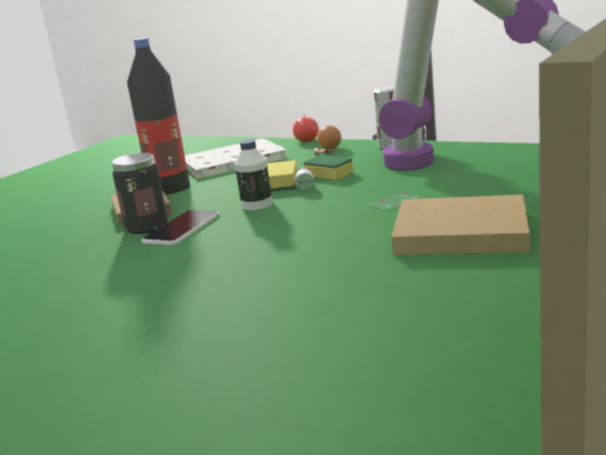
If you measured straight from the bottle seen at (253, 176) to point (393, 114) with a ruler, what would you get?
0.32 m.
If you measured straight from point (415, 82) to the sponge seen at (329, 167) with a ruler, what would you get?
0.23 m.
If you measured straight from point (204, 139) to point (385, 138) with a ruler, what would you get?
0.57 m.
